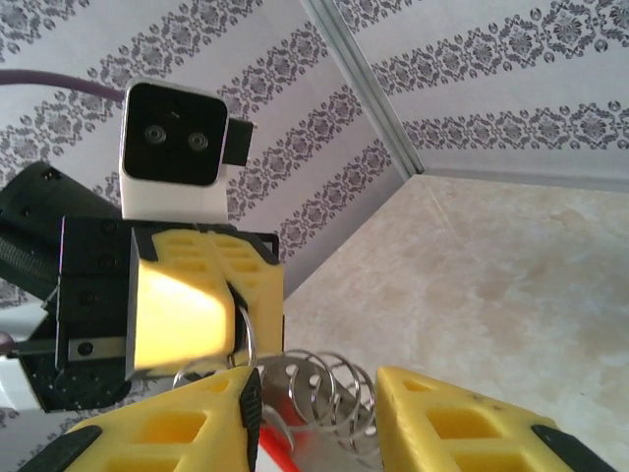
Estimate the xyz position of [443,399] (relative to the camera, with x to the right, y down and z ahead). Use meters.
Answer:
(0.024, 0.030, 0.072)

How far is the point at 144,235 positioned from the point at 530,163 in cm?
64.3

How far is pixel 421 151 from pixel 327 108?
225mm

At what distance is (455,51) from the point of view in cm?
58.1

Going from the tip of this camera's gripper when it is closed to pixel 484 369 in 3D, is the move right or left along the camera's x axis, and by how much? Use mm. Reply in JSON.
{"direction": "right", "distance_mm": 184}

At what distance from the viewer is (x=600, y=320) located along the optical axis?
1.262 ft

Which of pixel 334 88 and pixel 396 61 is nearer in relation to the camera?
pixel 396 61

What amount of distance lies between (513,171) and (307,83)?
0.411m

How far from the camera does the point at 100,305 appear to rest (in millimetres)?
166

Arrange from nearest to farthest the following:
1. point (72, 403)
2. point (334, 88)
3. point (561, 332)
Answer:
1. point (72, 403)
2. point (561, 332)
3. point (334, 88)

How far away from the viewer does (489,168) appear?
702 millimetres

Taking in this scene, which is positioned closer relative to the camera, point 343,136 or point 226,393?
point 226,393

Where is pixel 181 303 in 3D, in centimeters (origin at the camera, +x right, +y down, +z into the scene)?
(-4.1, 1.9, 11.8)

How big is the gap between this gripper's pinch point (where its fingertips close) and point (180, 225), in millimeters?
115

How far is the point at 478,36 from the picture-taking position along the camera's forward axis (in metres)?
0.536

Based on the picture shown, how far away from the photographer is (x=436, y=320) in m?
0.507

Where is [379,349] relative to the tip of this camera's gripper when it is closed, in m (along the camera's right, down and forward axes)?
(0.088, 0.114, 0.433)

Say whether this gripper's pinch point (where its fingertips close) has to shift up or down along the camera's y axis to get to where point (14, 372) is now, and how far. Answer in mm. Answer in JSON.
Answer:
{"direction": "down", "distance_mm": 49}

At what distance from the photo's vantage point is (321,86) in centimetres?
75.9

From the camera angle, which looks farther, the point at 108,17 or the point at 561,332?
the point at 108,17

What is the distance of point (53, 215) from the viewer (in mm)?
214

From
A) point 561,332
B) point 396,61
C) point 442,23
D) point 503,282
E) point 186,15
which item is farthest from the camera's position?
point 396,61

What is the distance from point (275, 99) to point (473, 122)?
0.357 metres

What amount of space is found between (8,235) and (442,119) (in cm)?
68.0

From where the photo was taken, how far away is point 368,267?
68.4cm

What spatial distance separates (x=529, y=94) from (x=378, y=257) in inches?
13.23

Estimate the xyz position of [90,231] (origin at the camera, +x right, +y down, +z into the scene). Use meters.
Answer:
(-0.094, -0.004, 0.161)
